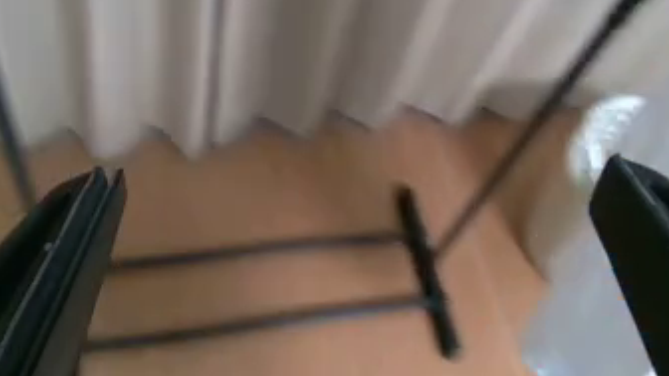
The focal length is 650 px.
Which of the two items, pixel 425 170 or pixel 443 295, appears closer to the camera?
pixel 443 295

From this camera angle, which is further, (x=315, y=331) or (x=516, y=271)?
(x=516, y=271)

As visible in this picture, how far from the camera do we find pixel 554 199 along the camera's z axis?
136.0 centimetres

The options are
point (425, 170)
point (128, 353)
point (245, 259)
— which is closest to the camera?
point (128, 353)

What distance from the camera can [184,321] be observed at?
1.253m

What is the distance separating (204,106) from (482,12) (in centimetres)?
60.1

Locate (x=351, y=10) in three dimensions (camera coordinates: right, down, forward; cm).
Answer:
(3.0, -34.7, 129.0)

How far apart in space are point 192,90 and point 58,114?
0.304m

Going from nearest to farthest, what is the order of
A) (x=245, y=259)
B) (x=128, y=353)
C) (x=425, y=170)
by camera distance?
(x=128, y=353) → (x=245, y=259) → (x=425, y=170)

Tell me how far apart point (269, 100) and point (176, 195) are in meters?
0.295

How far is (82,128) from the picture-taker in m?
1.336

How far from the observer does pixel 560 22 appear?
1431 millimetres

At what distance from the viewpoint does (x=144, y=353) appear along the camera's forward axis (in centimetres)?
120.5

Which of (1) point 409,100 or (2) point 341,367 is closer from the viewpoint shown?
(2) point 341,367

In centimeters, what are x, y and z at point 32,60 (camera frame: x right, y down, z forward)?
(-55.2, -23.3, 117.0)

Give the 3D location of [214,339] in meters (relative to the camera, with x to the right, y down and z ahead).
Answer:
(-0.237, 0.295, 1.249)

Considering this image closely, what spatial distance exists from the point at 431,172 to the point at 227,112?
516 millimetres

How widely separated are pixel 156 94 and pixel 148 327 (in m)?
0.475

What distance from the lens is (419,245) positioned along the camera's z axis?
1431 millimetres

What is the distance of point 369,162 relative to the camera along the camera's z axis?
5.096 feet

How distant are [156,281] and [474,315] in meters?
0.674

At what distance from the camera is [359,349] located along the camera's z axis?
1.303 metres

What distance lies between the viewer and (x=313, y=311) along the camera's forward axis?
1319 mm
